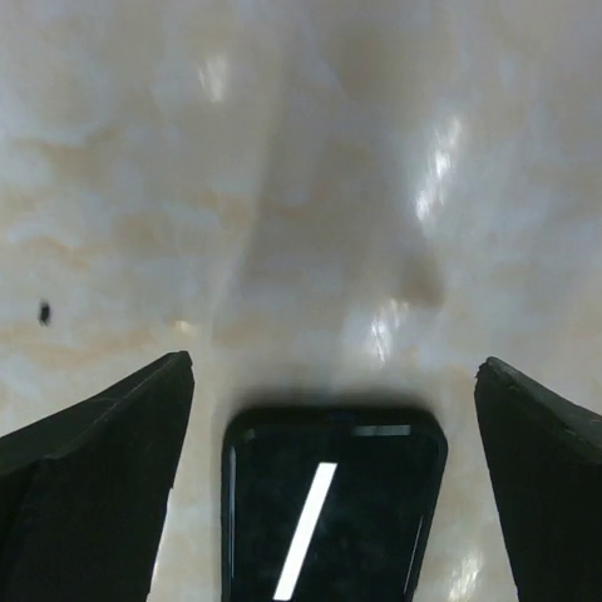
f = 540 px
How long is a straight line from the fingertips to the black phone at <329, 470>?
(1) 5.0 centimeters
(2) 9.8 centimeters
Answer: 1
